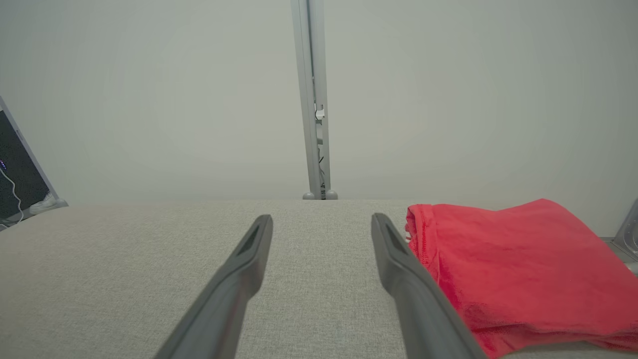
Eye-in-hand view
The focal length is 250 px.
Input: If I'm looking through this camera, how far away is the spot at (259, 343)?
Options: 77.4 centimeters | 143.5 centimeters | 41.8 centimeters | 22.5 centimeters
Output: 22.5 centimeters
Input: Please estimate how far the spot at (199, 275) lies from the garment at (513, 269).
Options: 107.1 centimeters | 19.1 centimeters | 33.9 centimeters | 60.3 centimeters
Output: 33.9 centimeters
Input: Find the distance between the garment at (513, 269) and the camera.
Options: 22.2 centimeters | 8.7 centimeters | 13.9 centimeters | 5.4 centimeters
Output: 22.2 centimeters
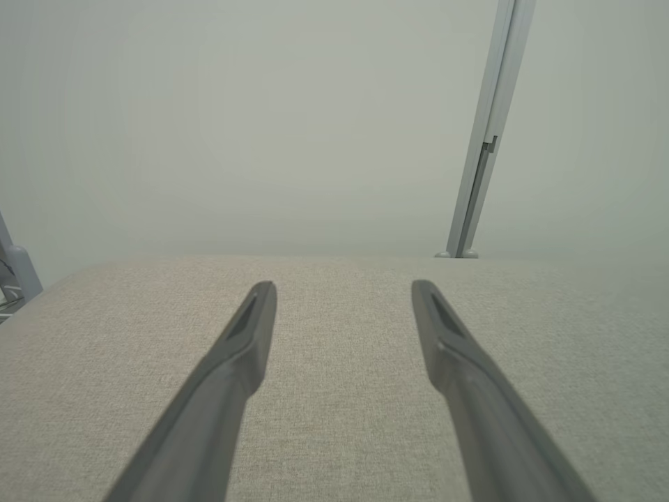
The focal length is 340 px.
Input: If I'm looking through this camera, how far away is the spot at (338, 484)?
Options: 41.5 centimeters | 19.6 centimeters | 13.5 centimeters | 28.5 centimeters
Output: 19.6 centimeters
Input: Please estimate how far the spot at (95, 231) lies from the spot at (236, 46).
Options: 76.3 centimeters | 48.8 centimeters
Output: 48.8 centimeters
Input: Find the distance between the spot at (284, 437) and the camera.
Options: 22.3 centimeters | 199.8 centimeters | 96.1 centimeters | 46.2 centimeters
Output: 22.3 centimeters
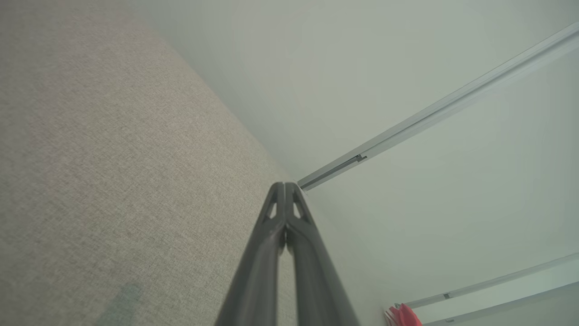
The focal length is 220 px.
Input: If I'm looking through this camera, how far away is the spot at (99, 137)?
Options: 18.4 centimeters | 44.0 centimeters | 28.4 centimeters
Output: 18.4 centimeters
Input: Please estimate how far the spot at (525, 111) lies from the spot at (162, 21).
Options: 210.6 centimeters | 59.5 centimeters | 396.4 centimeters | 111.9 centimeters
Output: 111.9 centimeters
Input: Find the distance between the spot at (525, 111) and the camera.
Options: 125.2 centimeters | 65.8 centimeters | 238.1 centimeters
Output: 65.8 centimeters
